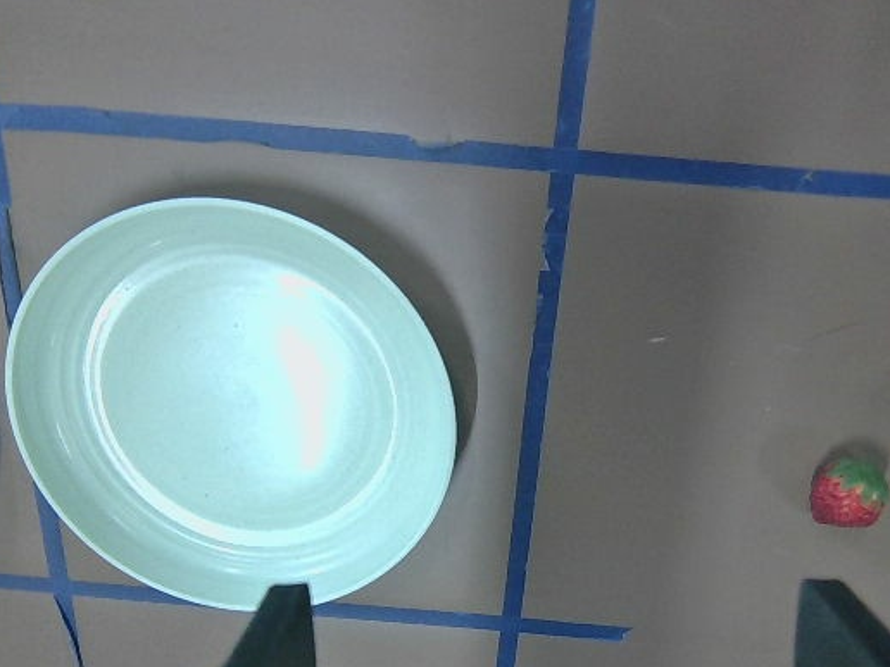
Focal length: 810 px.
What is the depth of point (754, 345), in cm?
35.8
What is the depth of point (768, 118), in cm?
32.0
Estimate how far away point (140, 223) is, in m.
0.323
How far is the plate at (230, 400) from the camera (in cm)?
35.5
